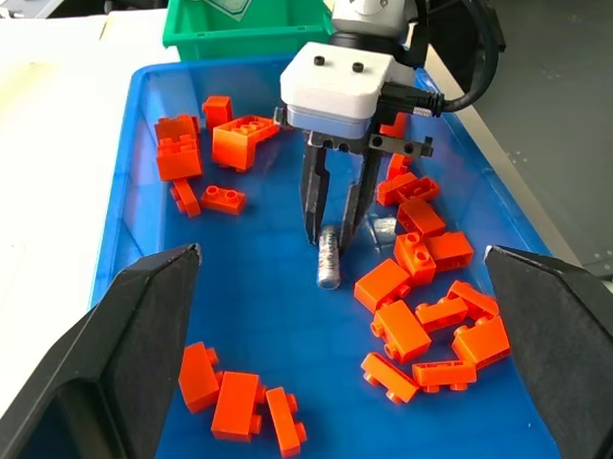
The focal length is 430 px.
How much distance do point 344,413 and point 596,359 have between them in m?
0.17

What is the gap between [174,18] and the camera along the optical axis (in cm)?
37.7

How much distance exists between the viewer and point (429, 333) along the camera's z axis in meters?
0.24

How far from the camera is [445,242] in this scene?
27.3cm

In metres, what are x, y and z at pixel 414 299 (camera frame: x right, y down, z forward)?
(0.065, 0.043, 0.258)

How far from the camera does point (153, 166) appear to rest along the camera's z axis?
1.024ft

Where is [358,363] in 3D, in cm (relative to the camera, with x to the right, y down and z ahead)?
(2.9, 7.4, 23.3)

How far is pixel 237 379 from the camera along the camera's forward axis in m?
0.21

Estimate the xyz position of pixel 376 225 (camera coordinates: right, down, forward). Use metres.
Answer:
(0.049, -0.002, 0.299)

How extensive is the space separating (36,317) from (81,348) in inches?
9.91

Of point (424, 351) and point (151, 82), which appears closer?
point (424, 351)

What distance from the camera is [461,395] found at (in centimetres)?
22.1

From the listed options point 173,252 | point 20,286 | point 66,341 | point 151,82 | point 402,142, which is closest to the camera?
point 66,341

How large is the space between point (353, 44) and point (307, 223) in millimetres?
109

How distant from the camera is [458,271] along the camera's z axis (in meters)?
0.27

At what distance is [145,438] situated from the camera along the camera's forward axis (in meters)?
0.07

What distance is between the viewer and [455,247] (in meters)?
0.27

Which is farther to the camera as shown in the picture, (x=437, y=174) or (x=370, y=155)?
(x=437, y=174)

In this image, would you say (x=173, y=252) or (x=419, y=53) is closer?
(x=173, y=252)

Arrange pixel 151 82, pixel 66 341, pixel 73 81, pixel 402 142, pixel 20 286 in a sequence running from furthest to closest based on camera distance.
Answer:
pixel 73 81
pixel 151 82
pixel 20 286
pixel 402 142
pixel 66 341

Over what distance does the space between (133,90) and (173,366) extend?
29.1 centimetres

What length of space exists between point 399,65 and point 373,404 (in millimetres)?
179

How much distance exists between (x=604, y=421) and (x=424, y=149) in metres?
0.18
